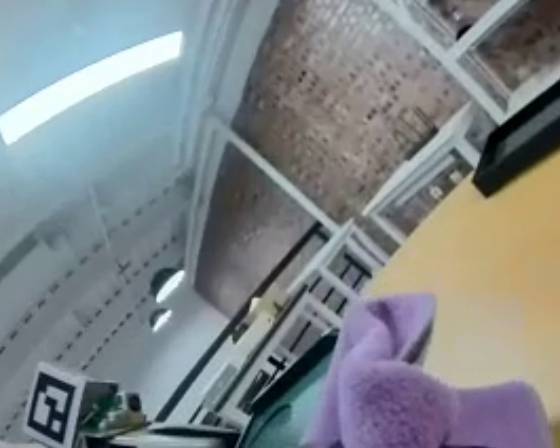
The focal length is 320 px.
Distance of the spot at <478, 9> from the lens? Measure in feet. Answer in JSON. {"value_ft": 5.2}
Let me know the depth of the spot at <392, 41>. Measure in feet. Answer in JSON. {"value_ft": 6.9}
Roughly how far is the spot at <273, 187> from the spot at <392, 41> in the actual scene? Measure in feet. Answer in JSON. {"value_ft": 7.0}
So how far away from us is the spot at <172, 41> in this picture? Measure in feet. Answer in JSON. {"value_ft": 7.0}
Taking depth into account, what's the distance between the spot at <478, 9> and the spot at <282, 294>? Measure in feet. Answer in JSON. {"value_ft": 7.1}
